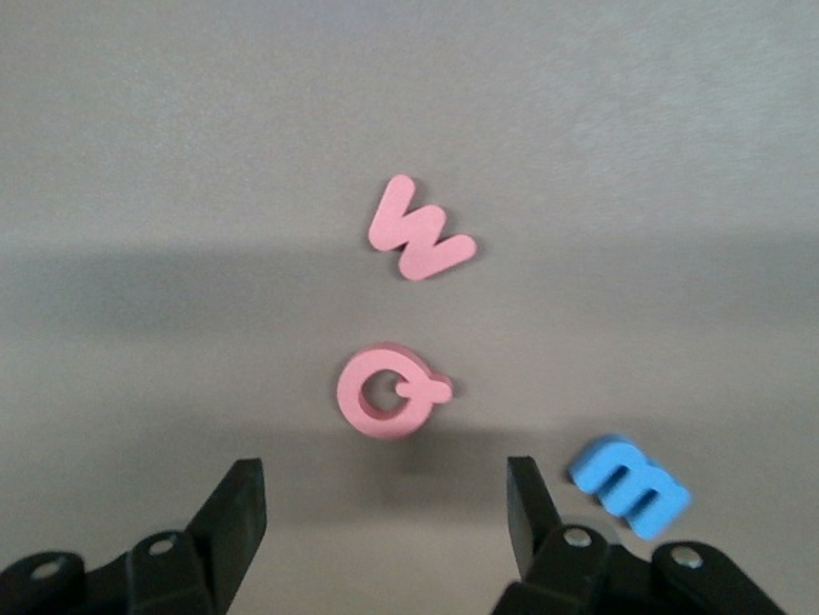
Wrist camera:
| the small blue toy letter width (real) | 2.4 cm |
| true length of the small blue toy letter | 3.9 cm |
